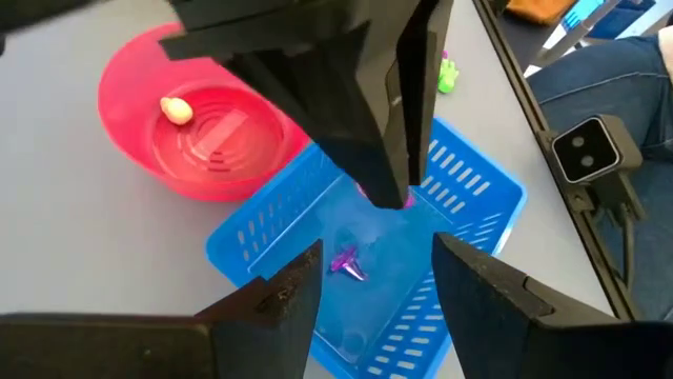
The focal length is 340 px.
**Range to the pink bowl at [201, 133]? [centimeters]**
22.9

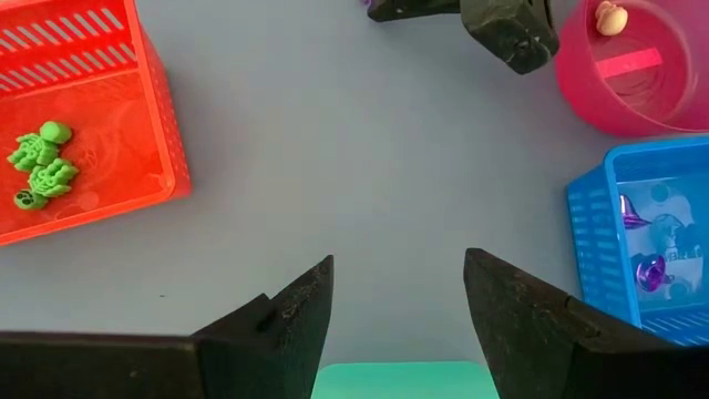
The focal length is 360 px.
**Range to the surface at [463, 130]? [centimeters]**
23.4

